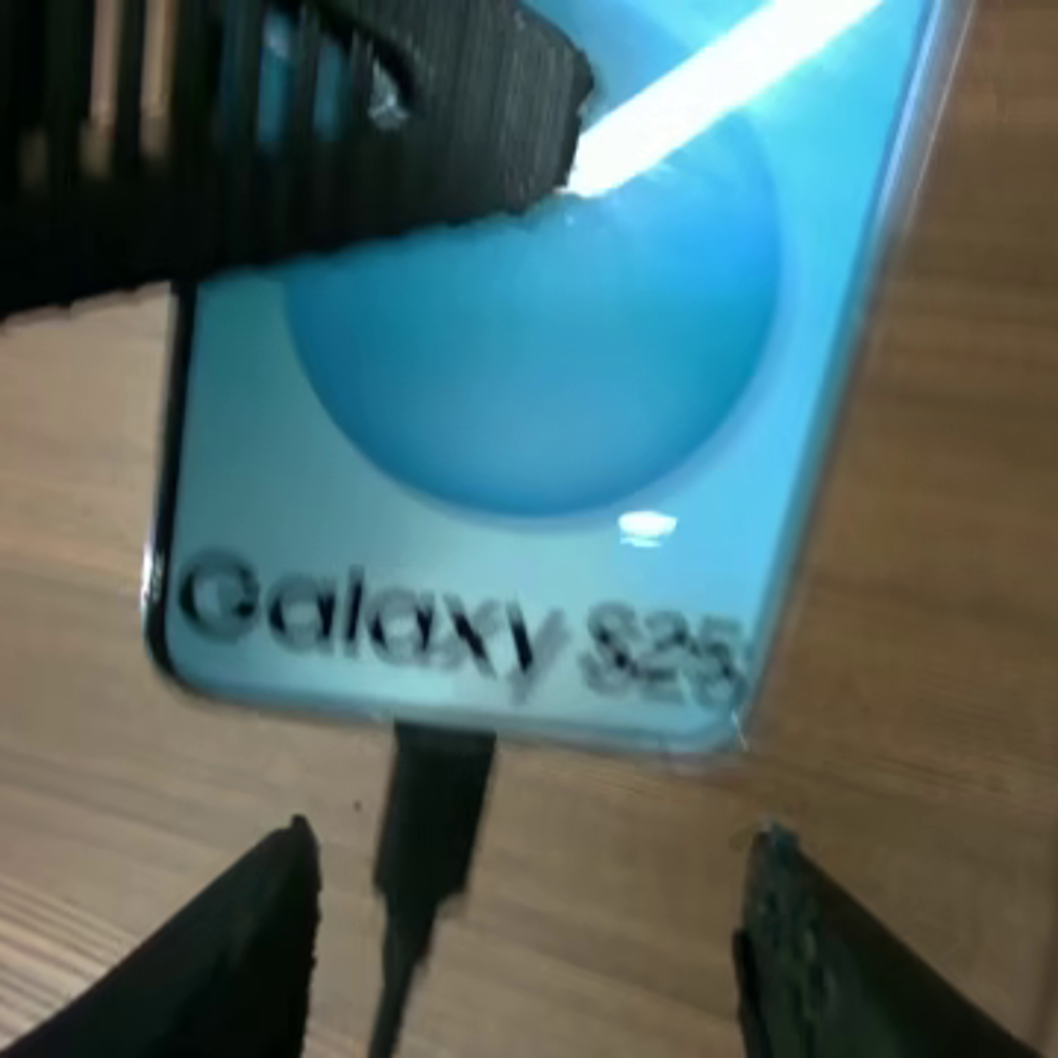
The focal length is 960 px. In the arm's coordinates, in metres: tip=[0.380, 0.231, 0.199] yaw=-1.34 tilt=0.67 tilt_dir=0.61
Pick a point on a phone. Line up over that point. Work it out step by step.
Phone: at (504, 407)
Going straight down, the gripper lands at: (724, 763)
Error right in the picture ≈ -0.002 m
Error up in the picture ≈ 0.048 m
Picture right, in the arm's axes = (cos(yaw), sin(yaw)) = (cos(-1.34), sin(-1.34)) = (0.229, -0.973)
Picture up, in the arm's axes = (-sin(yaw), cos(yaw)) = (0.973, 0.229)
Move = error right × picture right + error up × picture up = -0.002 × (0.229, -0.973) + 0.048 × (0.973, 0.229) = (0.046, 0.013) m
Target = tip + move = (0.380, 0.231) + (0.046, 0.013) = (0.426, 0.244) m
Length of the move = √(0.046² + 0.013²) = 0.048 m
Lined up to begin with (within 0.02 m)? 0.048 ≥ 0.02, so no
